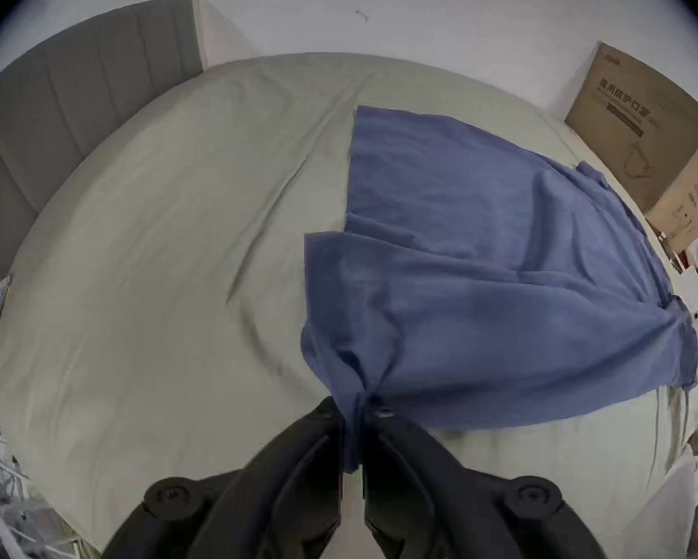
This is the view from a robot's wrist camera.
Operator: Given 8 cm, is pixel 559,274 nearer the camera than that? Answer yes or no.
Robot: no
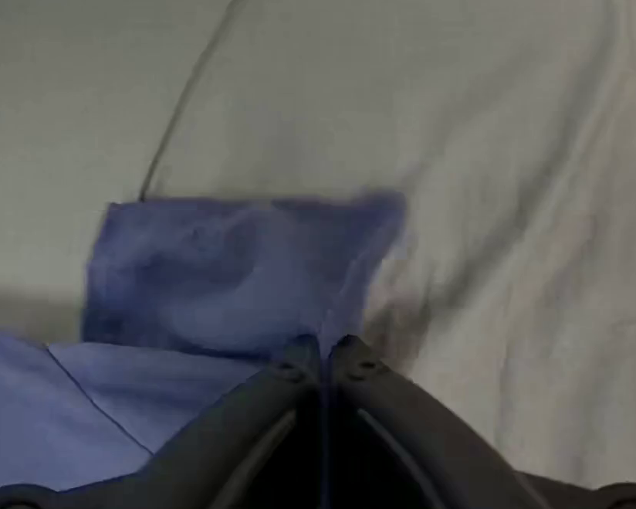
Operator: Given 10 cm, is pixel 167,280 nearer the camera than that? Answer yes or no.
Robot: no
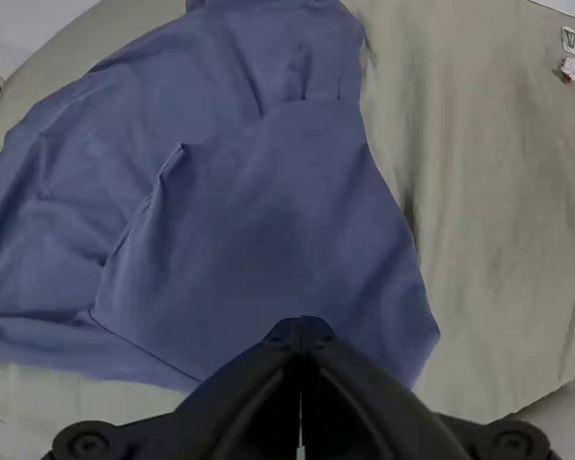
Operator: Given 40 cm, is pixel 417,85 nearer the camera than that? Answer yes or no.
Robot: yes
